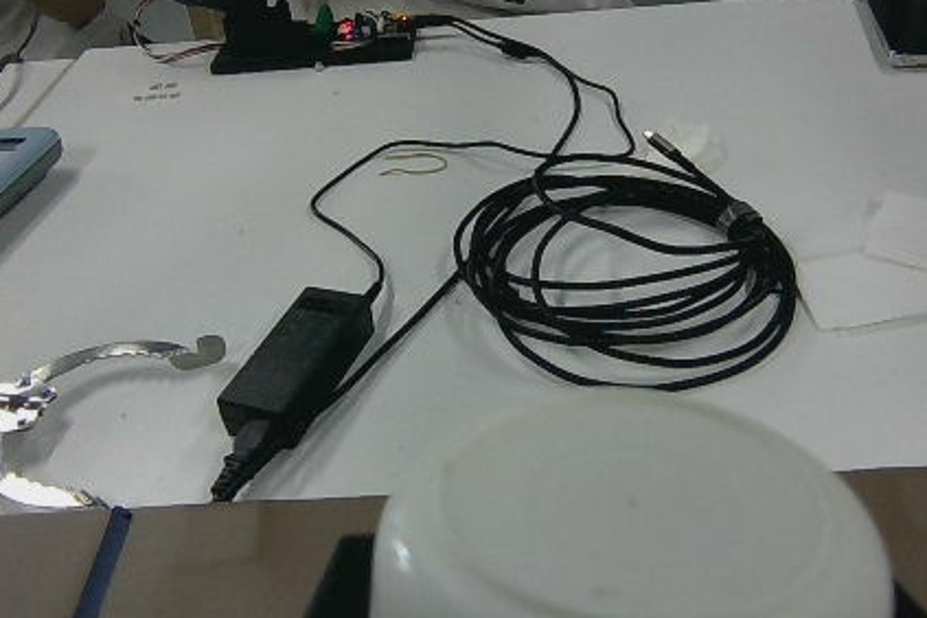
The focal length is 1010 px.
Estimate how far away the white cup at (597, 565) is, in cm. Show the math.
Real size ≈ 5.8 cm
Edges: (373, 565), (888, 565)
Size in the image = 888 − 373 = 515 px
Distance from the camera = focal length × real size / size in the image = 1010 × 5.8 / 515 = 11.4 cm
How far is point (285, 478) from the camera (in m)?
0.55
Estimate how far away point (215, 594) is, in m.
0.40
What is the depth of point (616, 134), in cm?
82.5
